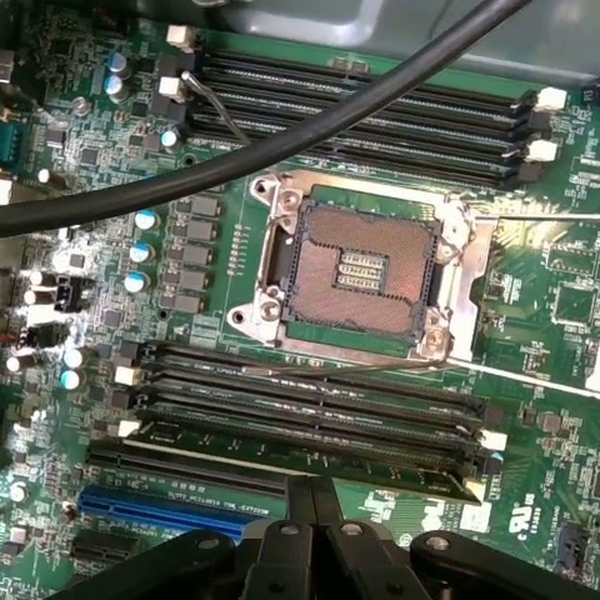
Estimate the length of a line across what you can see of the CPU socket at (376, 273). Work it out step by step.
Actual size ~ 8.6 cm
Endpoints: (263, 254), (469, 290)
Apparent size = sqrt((469 - 263)**2 + (290 - 254)**2) = 209 px
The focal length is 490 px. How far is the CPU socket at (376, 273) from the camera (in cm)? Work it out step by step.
Depth = focal length * actual size / apparent size = 490 * 8.6 / 209 = 20.2 cm
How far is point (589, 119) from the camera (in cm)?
20.5
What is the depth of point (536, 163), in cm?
19.1
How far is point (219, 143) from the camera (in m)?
0.210
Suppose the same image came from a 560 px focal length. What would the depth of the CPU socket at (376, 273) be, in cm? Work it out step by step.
Depth = focal length * actual size / apparent size = 560 * 8.6 / 209 = 23.0 cm
